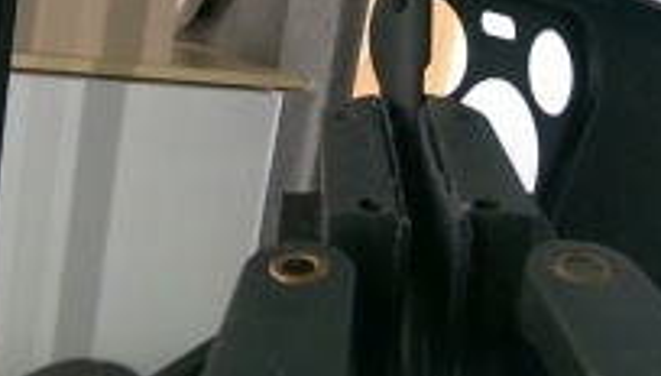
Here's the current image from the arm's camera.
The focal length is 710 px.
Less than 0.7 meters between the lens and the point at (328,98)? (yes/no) no
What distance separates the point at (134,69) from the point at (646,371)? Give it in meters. approx. 1.330 meters
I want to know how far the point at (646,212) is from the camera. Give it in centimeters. approx. 15.3 centimeters
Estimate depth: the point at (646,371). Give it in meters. approx. 0.057 meters
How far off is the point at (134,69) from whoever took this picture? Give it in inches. approx. 51.4 inches
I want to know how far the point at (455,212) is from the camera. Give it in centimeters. approx. 7.8 centimeters
